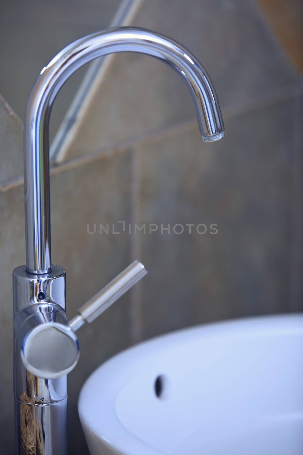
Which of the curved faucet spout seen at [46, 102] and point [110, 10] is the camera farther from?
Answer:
point [110, 10]
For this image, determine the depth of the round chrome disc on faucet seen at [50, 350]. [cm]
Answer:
53.4 cm
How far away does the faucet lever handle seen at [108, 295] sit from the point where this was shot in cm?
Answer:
58.8 cm
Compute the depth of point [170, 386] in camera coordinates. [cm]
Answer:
74.7 cm
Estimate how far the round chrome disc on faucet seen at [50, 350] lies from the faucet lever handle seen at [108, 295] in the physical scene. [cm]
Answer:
7.5 cm
